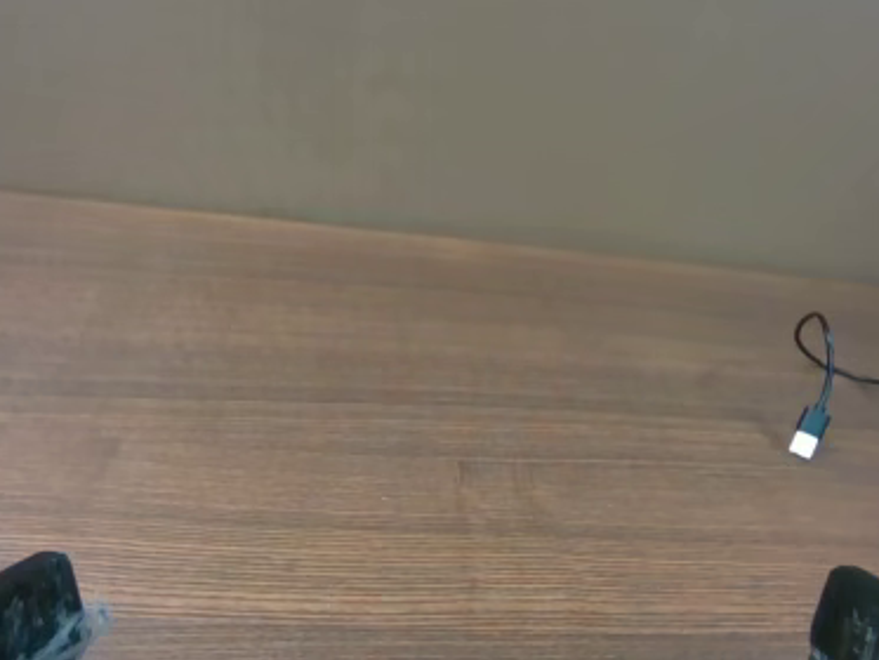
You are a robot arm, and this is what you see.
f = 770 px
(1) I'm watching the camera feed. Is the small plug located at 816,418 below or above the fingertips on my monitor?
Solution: Above.
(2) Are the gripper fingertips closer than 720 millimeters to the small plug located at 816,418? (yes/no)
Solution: Yes.
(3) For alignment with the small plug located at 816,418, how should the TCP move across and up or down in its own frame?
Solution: 212 millimeters to the right, then 175 millimeters down.
